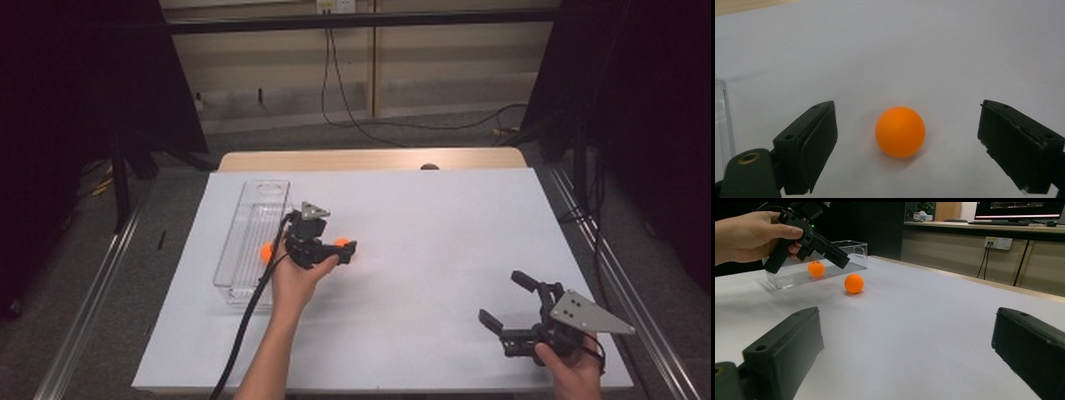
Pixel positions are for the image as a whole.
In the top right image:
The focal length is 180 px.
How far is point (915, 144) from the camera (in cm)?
13.3
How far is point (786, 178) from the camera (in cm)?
6.7
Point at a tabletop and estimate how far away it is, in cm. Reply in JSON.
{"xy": [945, 50], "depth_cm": 23.0}
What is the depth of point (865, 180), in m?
0.141
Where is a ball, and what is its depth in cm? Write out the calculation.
Pixel: (900, 132)
Endpoints: (900, 106), (900, 158)
Size in pixels = 158 − 106 = 52 px
Physical size ≈ 3.9 cm
Distance = focal length × physical size / size in pixels = 180 × 3.9 / 52 = 13.5 cm
